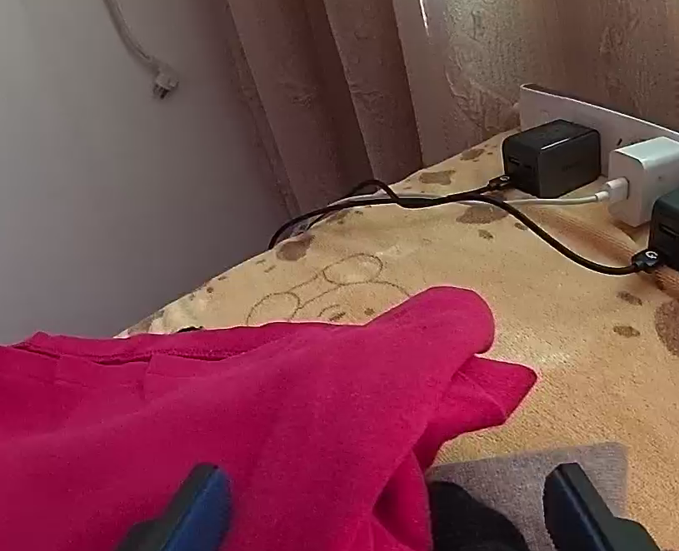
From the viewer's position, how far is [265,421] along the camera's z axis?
13.1 centimetres

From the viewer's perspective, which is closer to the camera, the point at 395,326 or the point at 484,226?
the point at 395,326

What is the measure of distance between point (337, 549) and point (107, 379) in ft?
0.587

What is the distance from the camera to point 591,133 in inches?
12.85

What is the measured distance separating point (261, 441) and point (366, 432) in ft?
0.098

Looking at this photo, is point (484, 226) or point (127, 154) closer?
point (484, 226)

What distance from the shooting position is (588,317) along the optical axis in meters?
0.237

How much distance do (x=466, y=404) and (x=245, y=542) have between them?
6.5 cm

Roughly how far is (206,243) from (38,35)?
0.529m

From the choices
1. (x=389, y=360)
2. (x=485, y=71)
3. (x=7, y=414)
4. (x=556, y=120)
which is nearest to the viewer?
(x=389, y=360)

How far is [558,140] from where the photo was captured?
0.323 m

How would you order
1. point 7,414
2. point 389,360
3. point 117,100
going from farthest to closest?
1. point 117,100
2. point 7,414
3. point 389,360

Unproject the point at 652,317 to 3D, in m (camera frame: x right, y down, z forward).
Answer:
(0.157, 0.018, 0.223)

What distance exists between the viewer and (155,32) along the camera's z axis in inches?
31.01

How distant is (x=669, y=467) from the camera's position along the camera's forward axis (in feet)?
0.519

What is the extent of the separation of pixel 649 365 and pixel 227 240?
894 mm

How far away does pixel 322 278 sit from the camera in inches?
13.12

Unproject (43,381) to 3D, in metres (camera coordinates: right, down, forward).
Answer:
(-0.160, 0.052, 0.239)

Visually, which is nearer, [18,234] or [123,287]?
[18,234]

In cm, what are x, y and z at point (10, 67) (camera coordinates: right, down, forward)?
(-57.3, -37.4, 70.4)

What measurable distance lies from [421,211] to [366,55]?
1.016 feet

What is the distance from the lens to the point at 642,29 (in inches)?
12.71

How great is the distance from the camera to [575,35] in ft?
1.330
